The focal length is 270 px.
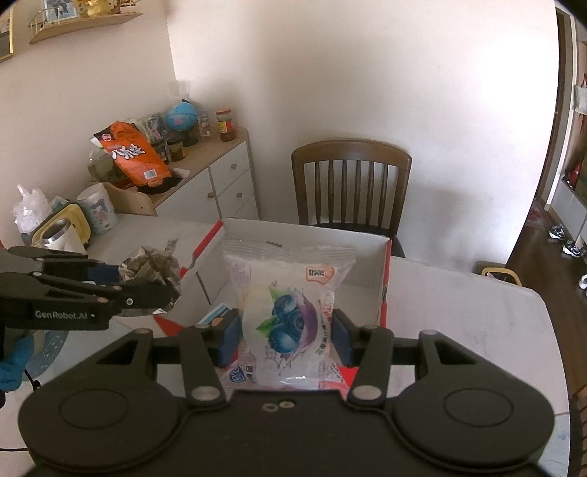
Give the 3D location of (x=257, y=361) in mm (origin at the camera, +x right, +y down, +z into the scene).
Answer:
(-15, 55, 128)

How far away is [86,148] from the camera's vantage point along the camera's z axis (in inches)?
28.03

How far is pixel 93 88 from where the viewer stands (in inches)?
25.86

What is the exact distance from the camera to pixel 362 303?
42.7cm

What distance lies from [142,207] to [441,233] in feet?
3.909

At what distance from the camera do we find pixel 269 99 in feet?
3.250

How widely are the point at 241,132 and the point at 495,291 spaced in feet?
3.600

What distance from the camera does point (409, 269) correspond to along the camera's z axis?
1.560 ft

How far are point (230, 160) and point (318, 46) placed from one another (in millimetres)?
573

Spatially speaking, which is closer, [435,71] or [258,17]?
[435,71]

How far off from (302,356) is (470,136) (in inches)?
42.30

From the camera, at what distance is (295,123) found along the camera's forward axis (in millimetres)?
1030

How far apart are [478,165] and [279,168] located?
0.867 meters

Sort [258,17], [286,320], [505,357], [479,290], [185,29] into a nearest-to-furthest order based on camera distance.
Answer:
[286,320], [505,357], [479,290], [258,17], [185,29]

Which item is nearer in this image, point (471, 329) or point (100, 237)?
point (471, 329)

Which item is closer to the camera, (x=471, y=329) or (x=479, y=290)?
(x=471, y=329)

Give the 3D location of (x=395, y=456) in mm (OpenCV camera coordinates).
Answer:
(20, 38, 37)

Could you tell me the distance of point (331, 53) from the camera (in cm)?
79.4

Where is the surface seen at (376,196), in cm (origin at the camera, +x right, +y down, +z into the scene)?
(36.6, -22.5, 106.7)

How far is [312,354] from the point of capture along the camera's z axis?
12.8cm

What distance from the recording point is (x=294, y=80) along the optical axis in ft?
2.985

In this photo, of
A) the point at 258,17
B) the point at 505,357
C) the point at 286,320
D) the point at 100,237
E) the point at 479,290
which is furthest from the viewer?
the point at 258,17

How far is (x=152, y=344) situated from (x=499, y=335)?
486mm
